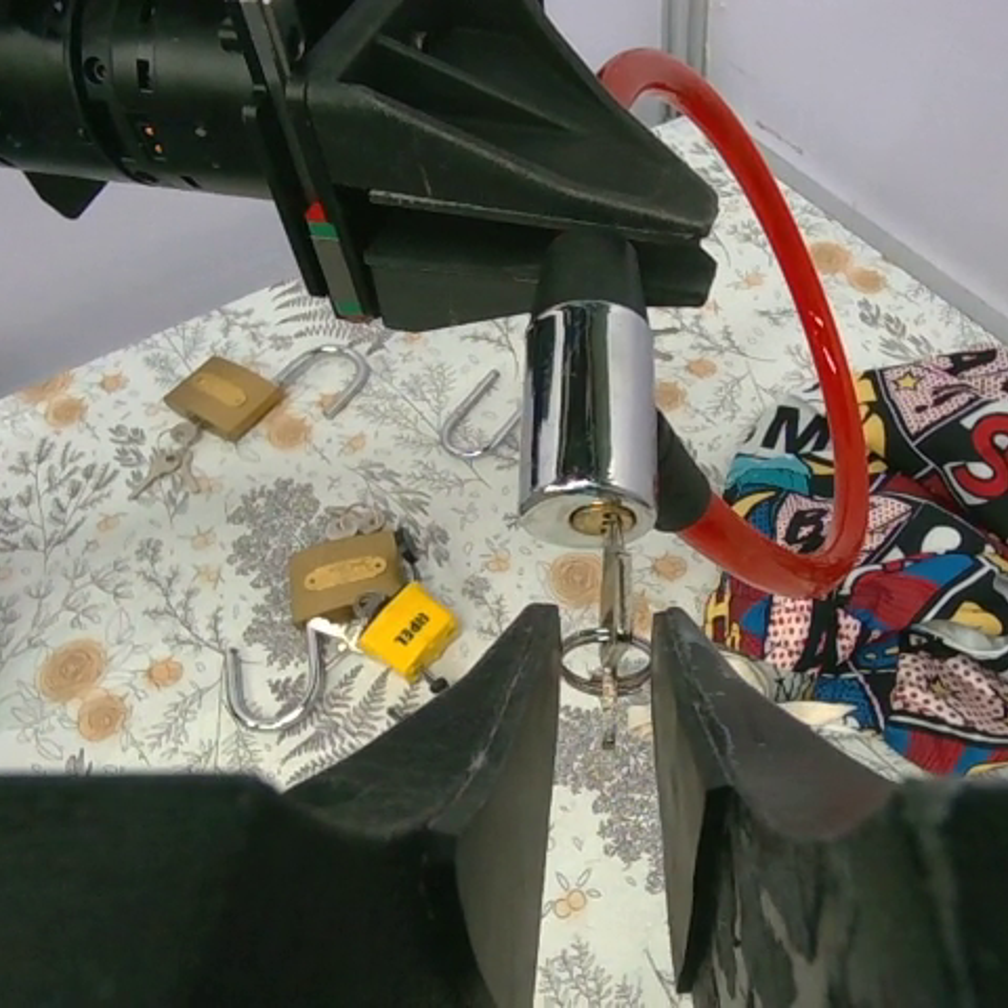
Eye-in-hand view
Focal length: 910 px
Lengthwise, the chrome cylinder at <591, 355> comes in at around 4.6 cm.
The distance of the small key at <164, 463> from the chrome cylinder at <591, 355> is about 54.9 cm.
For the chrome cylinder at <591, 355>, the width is 2.4 cm.
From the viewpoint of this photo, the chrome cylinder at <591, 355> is 16.4 cm away.
